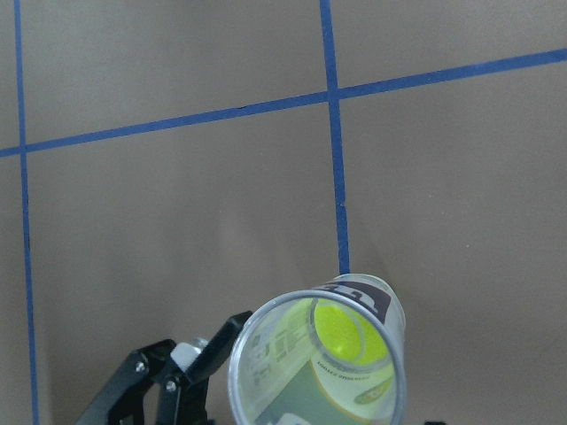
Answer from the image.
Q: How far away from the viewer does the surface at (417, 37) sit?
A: About 36.3 cm.
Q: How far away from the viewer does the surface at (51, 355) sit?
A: About 50.3 cm.
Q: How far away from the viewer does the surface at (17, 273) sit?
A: About 52.3 cm.
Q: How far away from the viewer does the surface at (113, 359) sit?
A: About 47.1 cm.
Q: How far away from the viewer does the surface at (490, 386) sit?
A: About 34.1 cm.
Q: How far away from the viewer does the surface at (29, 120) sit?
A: About 51.8 cm.
